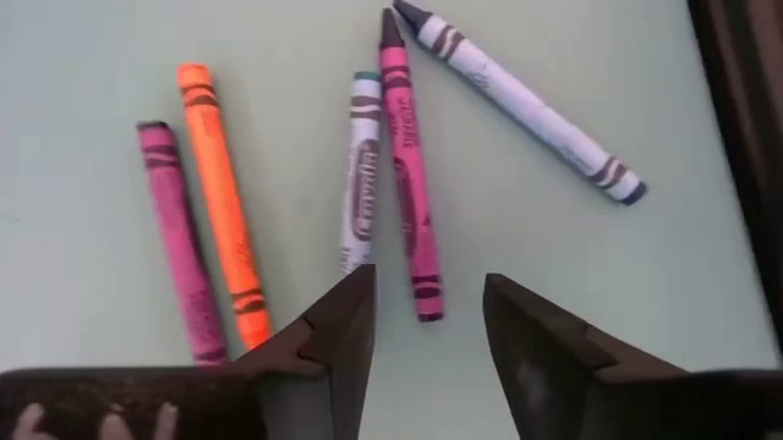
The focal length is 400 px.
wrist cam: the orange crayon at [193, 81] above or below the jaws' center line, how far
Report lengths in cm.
A correction of 5.4 cm up.
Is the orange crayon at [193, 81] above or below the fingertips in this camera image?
The orange crayon at [193, 81] appears above the fingertips in the camera image.
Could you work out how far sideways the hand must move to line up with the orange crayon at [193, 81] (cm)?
Probably 6.6 cm left.
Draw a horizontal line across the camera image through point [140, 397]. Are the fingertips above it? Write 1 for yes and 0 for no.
1.
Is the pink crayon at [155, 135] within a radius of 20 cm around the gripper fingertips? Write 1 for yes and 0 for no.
1
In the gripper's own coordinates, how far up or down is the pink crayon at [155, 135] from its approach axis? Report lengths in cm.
It's 4.0 cm up in the gripper's frame.
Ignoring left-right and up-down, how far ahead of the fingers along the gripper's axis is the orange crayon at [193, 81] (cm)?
The orange crayon at [193, 81]: 1.8 cm.
